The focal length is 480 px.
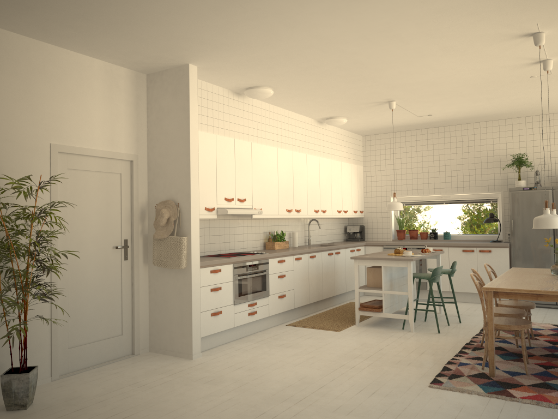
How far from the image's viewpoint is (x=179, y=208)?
15.7 ft

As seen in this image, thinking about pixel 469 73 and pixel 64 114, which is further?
pixel 469 73

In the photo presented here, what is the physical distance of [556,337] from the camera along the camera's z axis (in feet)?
17.2

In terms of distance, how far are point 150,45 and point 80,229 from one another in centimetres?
178

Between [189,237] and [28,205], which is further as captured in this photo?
[189,237]

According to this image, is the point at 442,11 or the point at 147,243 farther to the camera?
the point at 147,243

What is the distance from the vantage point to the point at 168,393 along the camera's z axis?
378 cm

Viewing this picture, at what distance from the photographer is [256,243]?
6688 millimetres

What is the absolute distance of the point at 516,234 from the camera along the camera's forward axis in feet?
23.5

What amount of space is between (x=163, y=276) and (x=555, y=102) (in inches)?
226

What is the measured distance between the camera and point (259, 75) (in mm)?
5192

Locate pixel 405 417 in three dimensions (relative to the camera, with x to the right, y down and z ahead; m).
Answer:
(0.84, 1.41, 3.23)

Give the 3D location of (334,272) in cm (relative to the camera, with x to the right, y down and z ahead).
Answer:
(85, 102, 742)

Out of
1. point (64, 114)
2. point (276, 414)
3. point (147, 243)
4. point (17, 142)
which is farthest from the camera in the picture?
point (147, 243)

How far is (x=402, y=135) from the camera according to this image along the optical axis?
8680 mm

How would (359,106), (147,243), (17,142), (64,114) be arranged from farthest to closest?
(359,106) → (147,243) → (64,114) → (17,142)

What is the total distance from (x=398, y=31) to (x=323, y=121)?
364cm

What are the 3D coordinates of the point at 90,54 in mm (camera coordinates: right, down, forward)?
(-1741, -1401, 4468)

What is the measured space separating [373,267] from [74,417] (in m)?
3.86

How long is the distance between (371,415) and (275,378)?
1052 mm

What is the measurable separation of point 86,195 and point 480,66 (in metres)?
4.16

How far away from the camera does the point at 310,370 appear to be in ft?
14.0

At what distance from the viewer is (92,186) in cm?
455
